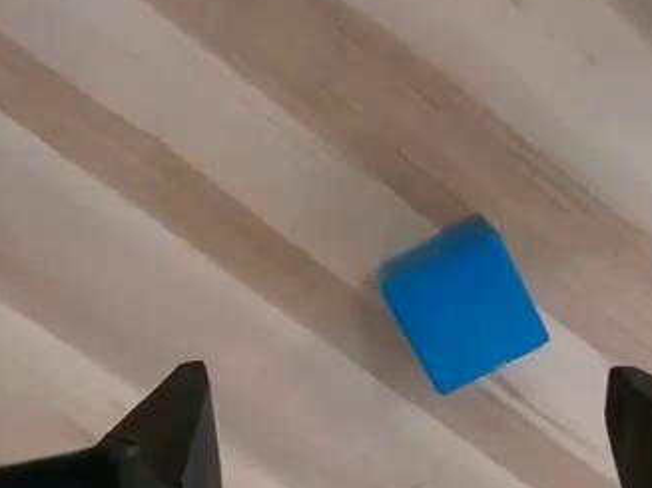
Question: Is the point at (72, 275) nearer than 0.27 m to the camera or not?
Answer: yes

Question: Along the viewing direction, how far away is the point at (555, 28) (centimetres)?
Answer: 15.9 cm

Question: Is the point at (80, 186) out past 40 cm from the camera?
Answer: no

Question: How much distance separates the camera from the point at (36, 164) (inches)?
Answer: 7.0 in

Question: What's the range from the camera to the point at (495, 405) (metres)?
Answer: 0.179 m

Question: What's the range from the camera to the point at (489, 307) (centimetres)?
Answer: 14.5 cm

